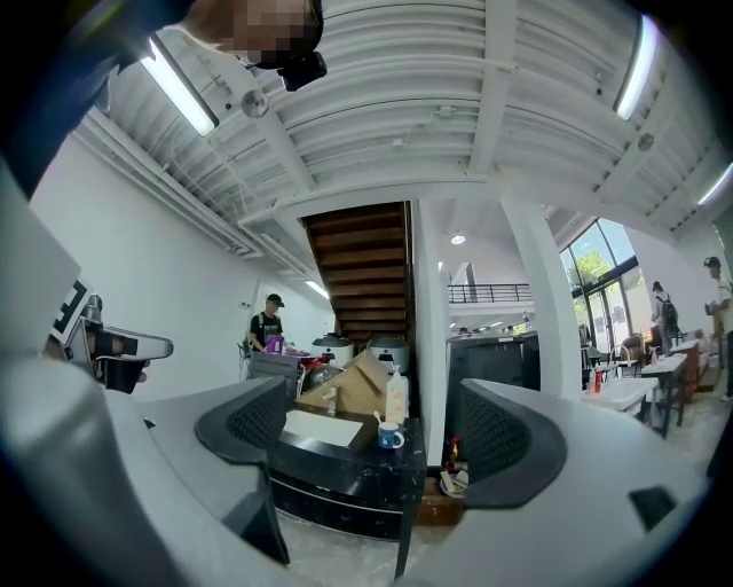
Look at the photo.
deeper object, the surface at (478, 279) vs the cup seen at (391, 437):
surface at (478, 279)
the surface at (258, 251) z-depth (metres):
2.25
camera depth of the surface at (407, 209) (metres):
1.87
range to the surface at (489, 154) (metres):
1.05
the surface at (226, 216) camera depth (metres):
1.88
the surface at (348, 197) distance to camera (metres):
1.55
